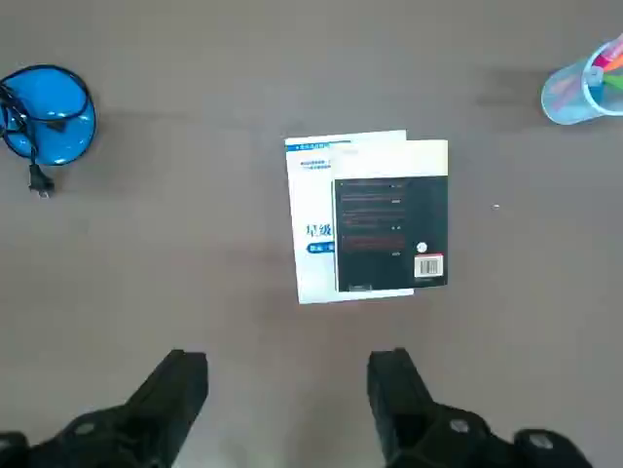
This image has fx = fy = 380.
Operator: which one is more distant point [335, 443] or point [537, 67]
Robot: point [335, 443]
Operator: How far is the white book seen at [311, 219] from me, looking through this camera?
Robot: 0.540 metres
Operator: Where along the depth axis is the black book seen at [394, 229], counting from the camera?
Robot: 0.533 metres
Operator: I'd like to know the distance between the black book seen at [394, 229] and point [537, 67].
Robot: 0.325 metres
Operator: Tell me the distance from the viewpoint to point [94, 25].
Robot: 0.540 metres
